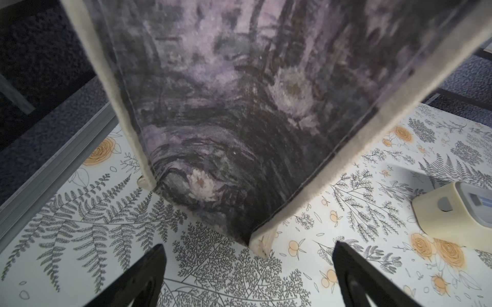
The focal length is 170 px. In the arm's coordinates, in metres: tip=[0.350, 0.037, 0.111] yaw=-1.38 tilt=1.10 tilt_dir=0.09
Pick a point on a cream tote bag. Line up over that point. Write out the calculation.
Cream tote bag: pixel (239, 106)
Where the gripper would land: (230, 265)
Gap right in the image ≈ -0.011 m, ignoring height (the point only appears right of the landing spot because of the viewpoint)
Gap up in the image ≈ 0.087 m
Image right, in the arm's axes = (cos(yaw), sin(yaw)) = (cos(-1.38), sin(-1.38)) = (0.190, -0.982)
Image up, in the arm's axes = (-sin(yaw), cos(yaw)) = (0.982, 0.190)
Move = gap right × image right + gap up × image up = -0.011 × (0.190, -0.982) + 0.087 × (0.982, 0.190) = (0.083, 0.027) m
Goal = tip + move = (0.350, 0.037) + (0.083, 0.027) = (0.433, 0.064) m
Distance to move = √(0.083² + 0.027²) = 0.087 m
Lined up already (within 0.02 m)? 0.087 ≥ 0.02, so no
